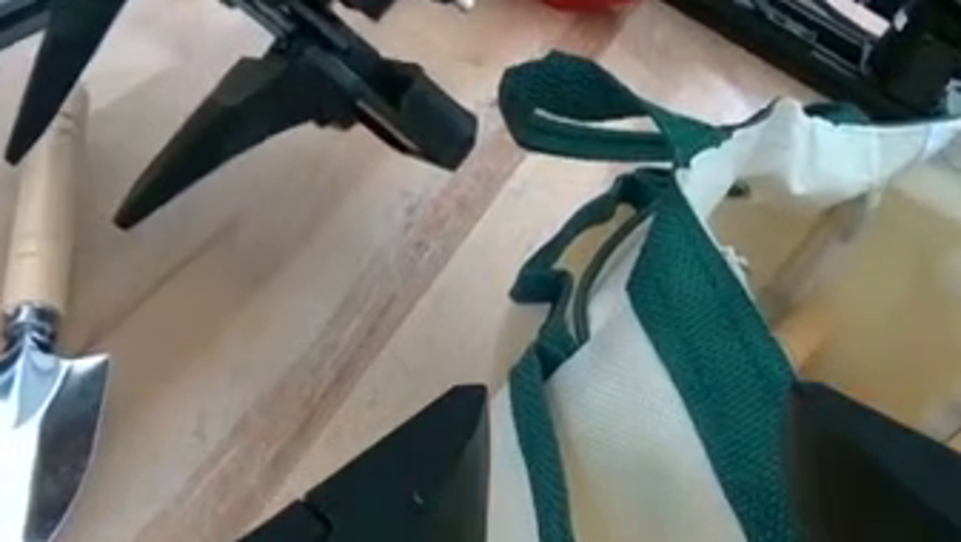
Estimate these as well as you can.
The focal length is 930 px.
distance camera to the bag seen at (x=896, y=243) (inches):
11
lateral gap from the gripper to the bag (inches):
right 4
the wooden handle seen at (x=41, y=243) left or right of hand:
left
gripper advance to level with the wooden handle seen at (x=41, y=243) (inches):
7
